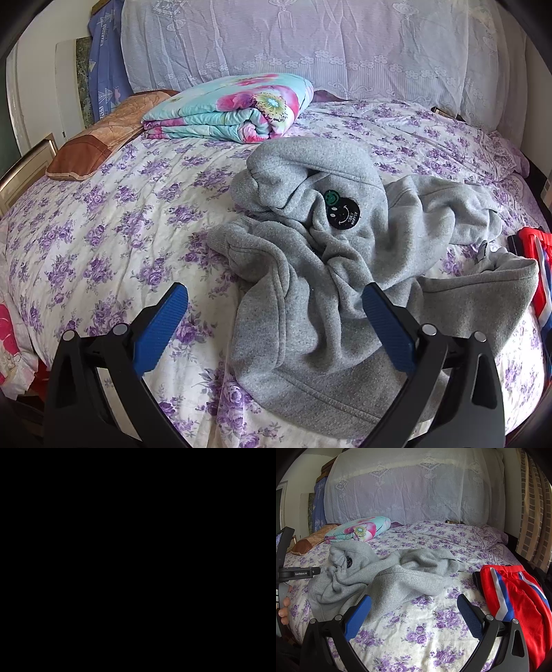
the folded floral quilt seen at (234, 110) camera depth ... 43.3 cm.
distance camera to the bed seen at (103, 220) ... 27.4 cm.
deeper of pixel (288, 129) and pixel (413, 252) ... Pixel (288, 129).
pixel (355, 195) z distance from camera ... 22.4 cm.
pixel (318, 257) distance from lens ... 20.6 cm.
pixel (196, 308) depth (from camera) ... 18.8 cm.
pixel (344, 397) camera depth ... 12.9 cm.
the folded floral quilt seen at (234, 110) distance from the bed seen at (103, 220) ... 36.3 cm.
